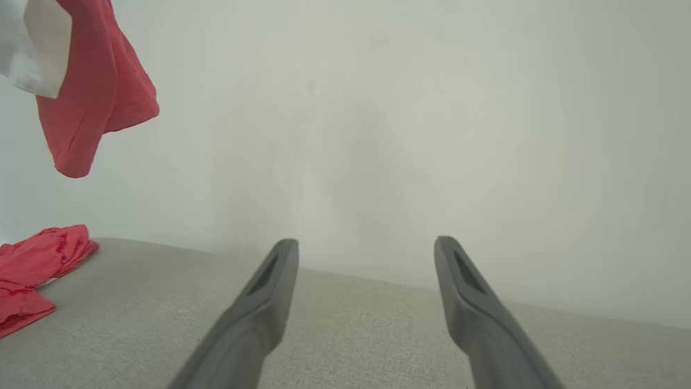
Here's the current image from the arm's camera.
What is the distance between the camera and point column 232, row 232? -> 70.3 centimeters
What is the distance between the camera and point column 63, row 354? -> 30.4 centimeters
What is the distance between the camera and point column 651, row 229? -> 43.1 centimeters
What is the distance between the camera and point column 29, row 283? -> 41.4 centimeters
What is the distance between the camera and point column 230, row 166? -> 67.0 centimeters
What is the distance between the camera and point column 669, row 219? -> 42.1 centimeters
